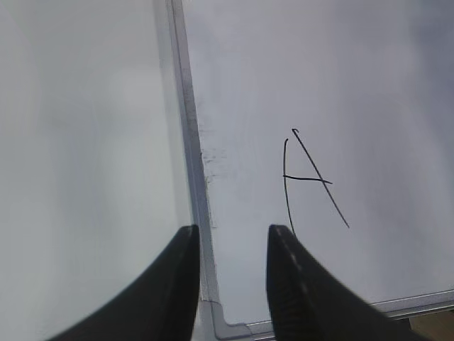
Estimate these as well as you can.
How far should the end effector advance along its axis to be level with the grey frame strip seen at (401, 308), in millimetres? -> 175 mm
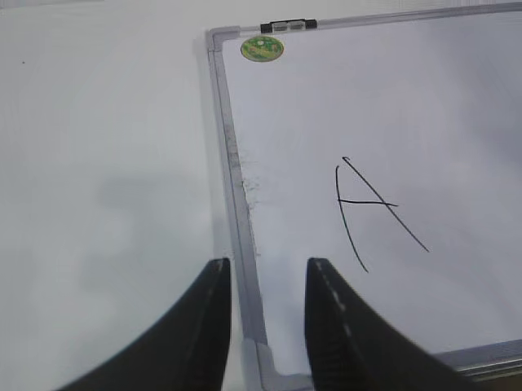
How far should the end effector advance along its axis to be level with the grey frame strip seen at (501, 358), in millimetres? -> 121 mm
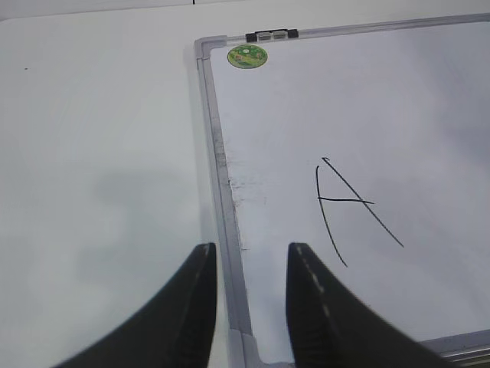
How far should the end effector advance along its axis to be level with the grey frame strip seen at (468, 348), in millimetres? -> 117 mm
